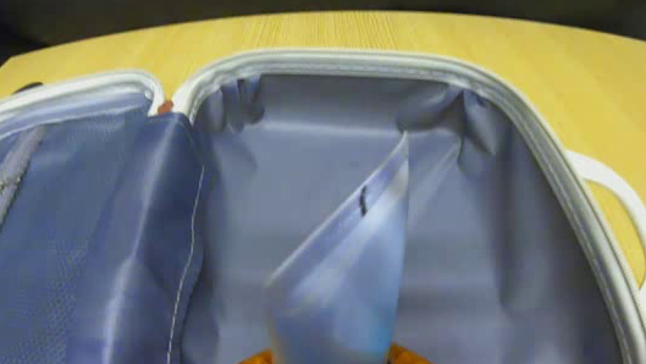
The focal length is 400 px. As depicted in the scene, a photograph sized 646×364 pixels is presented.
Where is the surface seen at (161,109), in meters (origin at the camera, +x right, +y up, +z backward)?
(-0.089, 0.045, -0.197)

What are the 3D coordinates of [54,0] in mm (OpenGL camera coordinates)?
(-356, 270, -364)

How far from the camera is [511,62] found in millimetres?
372

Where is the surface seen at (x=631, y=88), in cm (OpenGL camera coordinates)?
(37.5, 13.2, -34.9)

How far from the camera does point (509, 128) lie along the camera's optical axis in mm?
211

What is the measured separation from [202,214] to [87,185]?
0.073m

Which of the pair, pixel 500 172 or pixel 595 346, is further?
pixel 500 172

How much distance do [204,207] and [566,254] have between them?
7.11 inches

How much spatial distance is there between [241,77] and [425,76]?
11.8 cm

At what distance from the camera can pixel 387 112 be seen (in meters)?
0.258

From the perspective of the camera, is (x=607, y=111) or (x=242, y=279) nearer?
(x=242, y=279)

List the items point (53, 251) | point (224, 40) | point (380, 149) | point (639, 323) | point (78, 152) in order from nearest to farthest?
point (639, 323) → point (53, 251) → point (78, 152) → point (380, 149) → point (224, 40)

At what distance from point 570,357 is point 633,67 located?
0.484 m

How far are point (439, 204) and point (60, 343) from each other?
8.73 inches

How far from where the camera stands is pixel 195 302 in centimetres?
17.4

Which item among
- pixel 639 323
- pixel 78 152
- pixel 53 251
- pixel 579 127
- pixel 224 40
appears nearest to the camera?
pixel 639 323

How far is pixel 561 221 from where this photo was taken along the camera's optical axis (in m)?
0.161

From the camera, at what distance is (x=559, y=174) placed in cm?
16.8

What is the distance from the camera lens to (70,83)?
0.218m

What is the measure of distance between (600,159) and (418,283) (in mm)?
222

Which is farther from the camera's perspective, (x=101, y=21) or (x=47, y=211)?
(x=101, y=21)

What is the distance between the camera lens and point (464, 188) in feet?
0.771

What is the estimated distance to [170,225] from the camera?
0.160 metres
